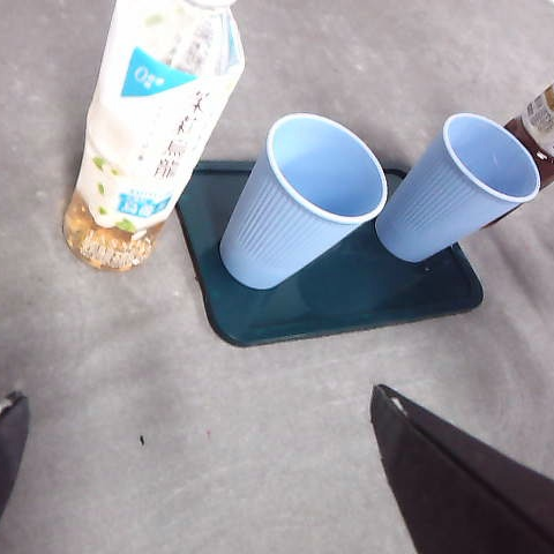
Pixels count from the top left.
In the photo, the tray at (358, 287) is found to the right of the gripper.
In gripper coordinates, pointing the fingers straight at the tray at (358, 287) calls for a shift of 13 centimeters right and 9 centimeters down.
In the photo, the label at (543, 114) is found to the right of the gripper.
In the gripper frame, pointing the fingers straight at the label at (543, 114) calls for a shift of 28 centimeters right and 5 centimeters up.
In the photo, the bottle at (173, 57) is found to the left of the gripper.
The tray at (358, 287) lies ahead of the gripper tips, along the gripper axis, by 29 centimeters.
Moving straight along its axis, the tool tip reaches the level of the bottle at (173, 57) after 15 centimeters.
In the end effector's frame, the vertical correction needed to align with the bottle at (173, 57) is 8 centimeters up.
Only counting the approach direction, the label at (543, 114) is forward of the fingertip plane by 34 centimeters.
